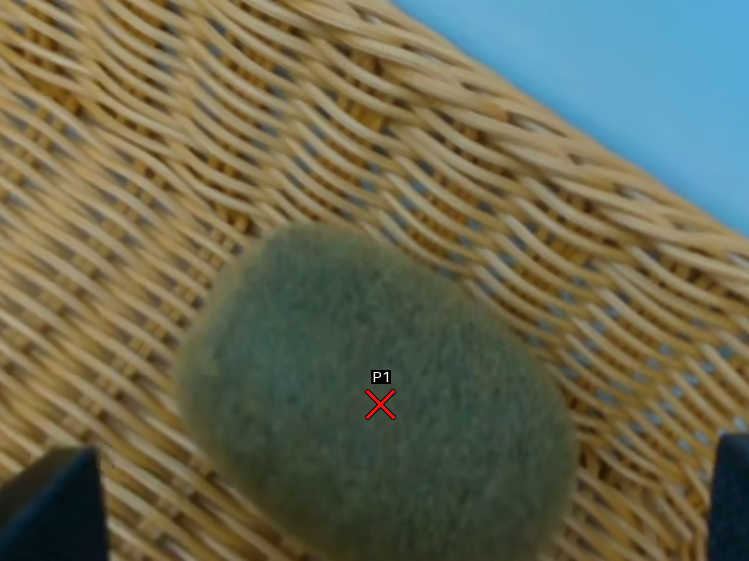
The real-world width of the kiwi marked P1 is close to 7.4 cm.
